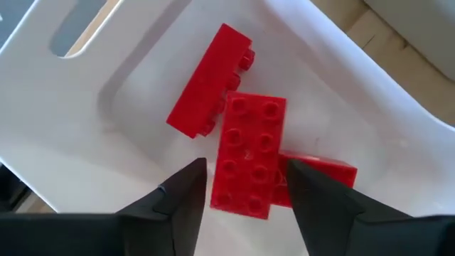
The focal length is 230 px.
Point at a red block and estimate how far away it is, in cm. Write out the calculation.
Location: (228, 57)
Edges: (183, 133), (242, 35)
Span in pixels = sqrt((242 - 183)^2 + (133 - 35)^2) = 114 px
Actual span: about 6.4 cm
Depth = focal length * actual span / span in pixels = 230 * 6.4 / 114 = 12.9 cm
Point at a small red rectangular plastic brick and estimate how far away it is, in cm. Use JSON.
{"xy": [335, 168], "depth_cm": 12.1}
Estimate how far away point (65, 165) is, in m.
0.11
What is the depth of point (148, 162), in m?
0.17
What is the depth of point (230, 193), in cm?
10.4
